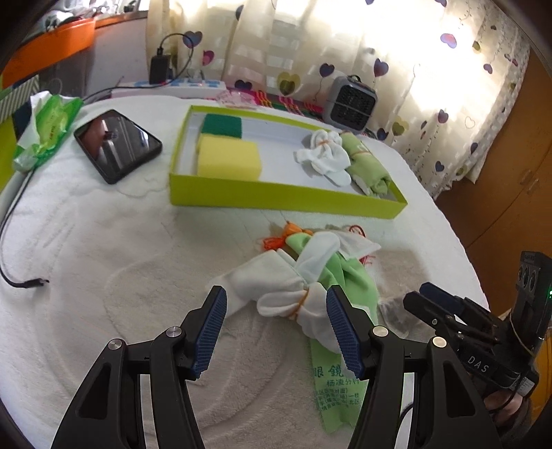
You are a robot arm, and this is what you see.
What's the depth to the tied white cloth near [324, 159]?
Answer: 23.7 cm
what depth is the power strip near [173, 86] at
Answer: 31.5 cm
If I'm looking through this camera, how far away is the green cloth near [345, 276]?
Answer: 15.2 cm
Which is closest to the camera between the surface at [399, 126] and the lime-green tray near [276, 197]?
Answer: the lime-green tray near [276, 197]
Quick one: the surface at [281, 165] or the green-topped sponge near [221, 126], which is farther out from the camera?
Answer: the surface at [281, 165]
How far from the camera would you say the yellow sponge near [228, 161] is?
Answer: 17.4 cm
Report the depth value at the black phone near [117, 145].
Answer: 17.7 cm
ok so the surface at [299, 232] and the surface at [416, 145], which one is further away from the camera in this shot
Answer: the surface at [416, 145]
